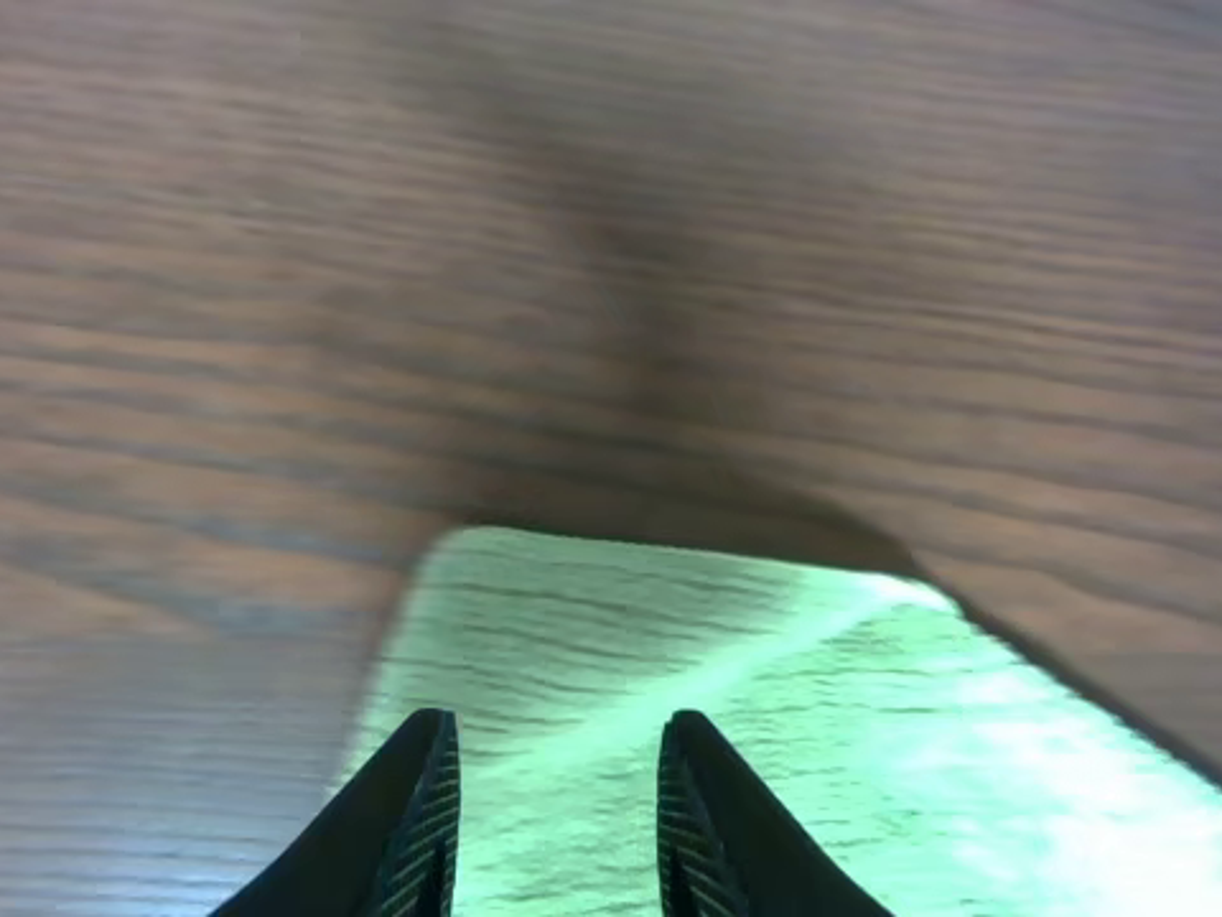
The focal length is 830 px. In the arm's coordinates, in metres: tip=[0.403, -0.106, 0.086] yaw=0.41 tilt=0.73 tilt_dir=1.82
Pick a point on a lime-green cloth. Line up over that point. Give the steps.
Lime-green cloth: pixel (978, 790)
Where the gripper would land: (485, 718)
Error right in the image ≈ 0.115 m
Error up in the image ≈ -0.015 m
Image right, in the arm's axes = (cos(yaw), sin(yaw)) = (cos(0.41), sin(0.41)) = (0.917, 0.399)
Image up, in the arm's axes = (-sin(yaw), cos(yaw)) = (-0.399, 0.917)
Move = error right · image right + error up · image up = 0.115 · (0.917, 0.399) + (-0.015) · (-0.399, 0.917) = (0.111, 0.032) m
Target = tip + move = (0.403, -0.106) + (0.111, 0.032) = (0.514, -0.074) m
Distance to move = √(0.111² + 0.032²) = 0.116 m
Already lined up (within 0.02 m)? 0.116 ≥ 0.02, so no
